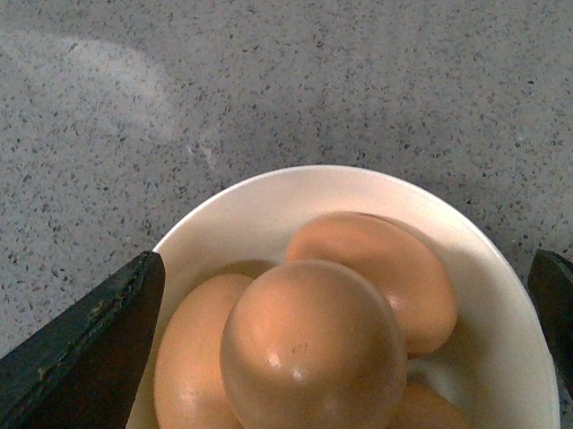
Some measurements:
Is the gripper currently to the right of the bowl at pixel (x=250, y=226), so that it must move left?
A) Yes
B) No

A

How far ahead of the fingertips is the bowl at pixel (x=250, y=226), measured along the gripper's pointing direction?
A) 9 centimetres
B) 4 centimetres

B

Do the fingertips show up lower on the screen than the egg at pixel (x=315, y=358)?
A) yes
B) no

B

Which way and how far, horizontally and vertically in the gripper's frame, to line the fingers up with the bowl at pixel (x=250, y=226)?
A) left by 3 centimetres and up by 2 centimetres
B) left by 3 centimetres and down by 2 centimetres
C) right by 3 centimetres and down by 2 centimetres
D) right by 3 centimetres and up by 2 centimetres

B

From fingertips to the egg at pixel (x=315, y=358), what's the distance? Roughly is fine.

2 centimetres

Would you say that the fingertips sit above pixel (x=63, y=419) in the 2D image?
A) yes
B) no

A

